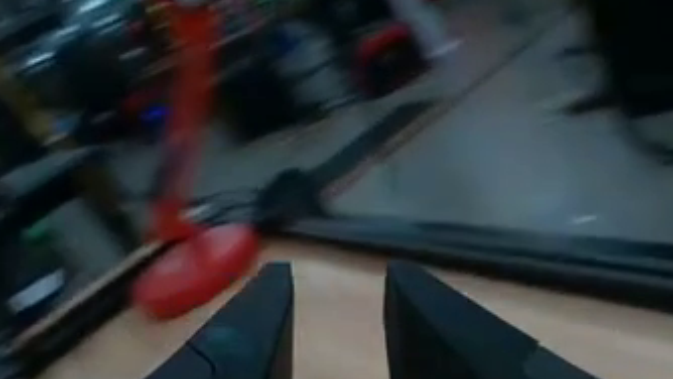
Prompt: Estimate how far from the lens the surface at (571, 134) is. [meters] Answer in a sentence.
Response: The surface at (571, 134) sits about 2.52 metres away.

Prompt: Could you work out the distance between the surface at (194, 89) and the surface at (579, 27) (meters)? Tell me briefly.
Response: Around 3.28 metres, point to point.

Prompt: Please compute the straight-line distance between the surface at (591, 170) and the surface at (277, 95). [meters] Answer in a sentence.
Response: My estimate is 2.88 metres.

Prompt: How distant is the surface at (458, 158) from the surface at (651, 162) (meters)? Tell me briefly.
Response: Close to 0.88 metres.

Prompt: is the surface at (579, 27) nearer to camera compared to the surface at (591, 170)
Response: No

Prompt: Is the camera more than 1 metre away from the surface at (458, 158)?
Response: Yes

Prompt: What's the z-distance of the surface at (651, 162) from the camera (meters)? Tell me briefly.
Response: Estimated at 2.09 metres.

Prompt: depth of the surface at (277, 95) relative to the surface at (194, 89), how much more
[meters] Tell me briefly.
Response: 4.01 metres, approximately.

